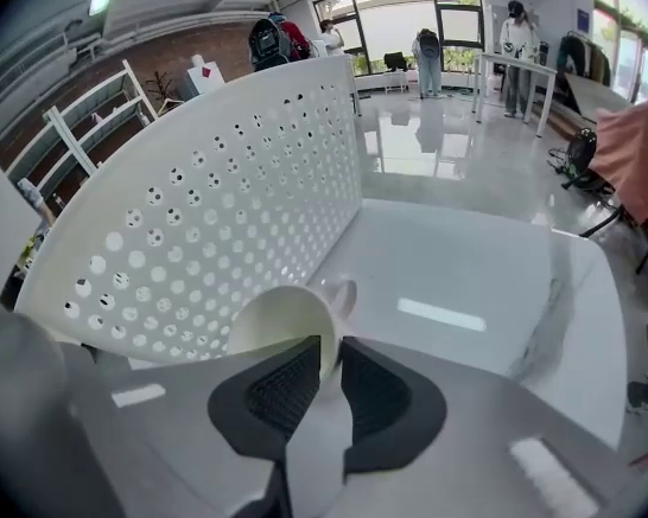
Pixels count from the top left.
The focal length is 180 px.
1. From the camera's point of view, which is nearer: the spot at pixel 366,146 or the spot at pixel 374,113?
The spot at pixel 366,146.
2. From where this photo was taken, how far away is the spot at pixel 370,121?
Approximately 5.7 feet.
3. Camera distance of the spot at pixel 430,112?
Approximately 5.3 feet.
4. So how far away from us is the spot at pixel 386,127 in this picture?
Approximately 5.1 feet.
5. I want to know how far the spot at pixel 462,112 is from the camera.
Approximately 4.9 feet.
